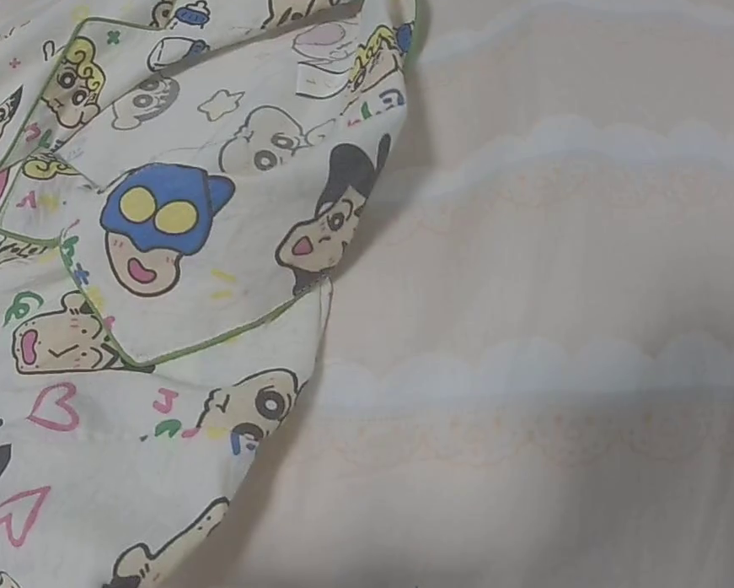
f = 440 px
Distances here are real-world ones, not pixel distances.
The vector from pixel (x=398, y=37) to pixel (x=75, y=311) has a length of 7.2 in.
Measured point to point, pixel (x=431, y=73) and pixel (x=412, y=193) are 2.5 in apart.
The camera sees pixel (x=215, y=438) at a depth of 4.6 in.
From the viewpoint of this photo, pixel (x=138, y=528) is 3.9 in away.
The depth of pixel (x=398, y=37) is 7.7 in.
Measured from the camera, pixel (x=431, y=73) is 7.4 in away.
